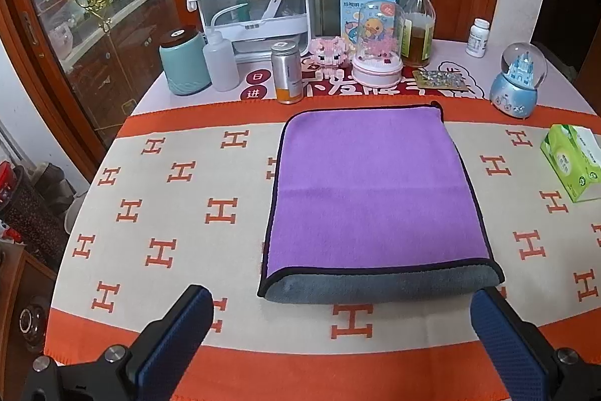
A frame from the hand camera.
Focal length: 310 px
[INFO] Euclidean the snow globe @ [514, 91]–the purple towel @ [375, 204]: 371 mm
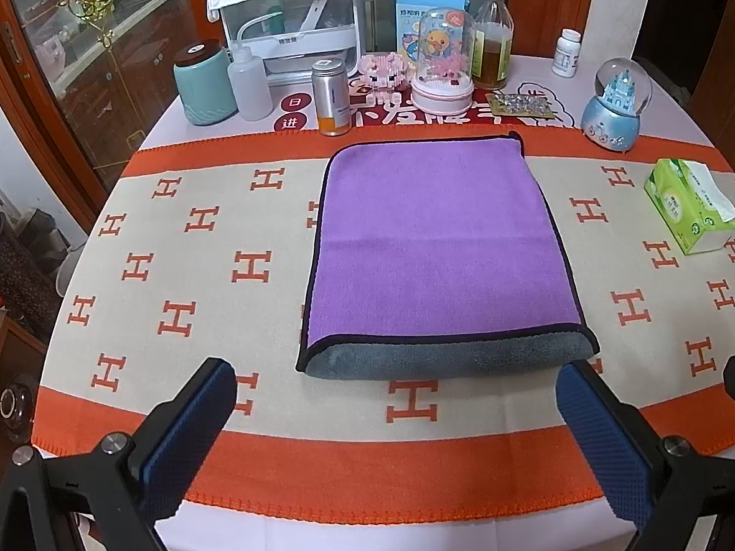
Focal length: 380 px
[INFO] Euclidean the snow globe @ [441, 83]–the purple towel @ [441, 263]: 327 mm
